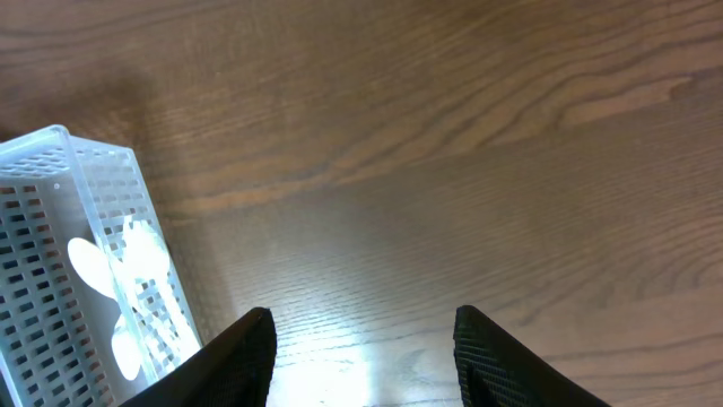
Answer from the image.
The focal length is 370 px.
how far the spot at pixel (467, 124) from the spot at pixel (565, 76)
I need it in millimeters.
100 millimeters.
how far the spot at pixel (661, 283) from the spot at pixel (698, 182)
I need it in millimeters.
100 millimeters.
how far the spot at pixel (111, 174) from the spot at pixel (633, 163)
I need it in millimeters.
476 millimeters.
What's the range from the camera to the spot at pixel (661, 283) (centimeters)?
34.8 centimeters.
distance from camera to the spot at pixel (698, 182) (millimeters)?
339 millimeters.
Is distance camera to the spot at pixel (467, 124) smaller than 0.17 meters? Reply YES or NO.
NO.
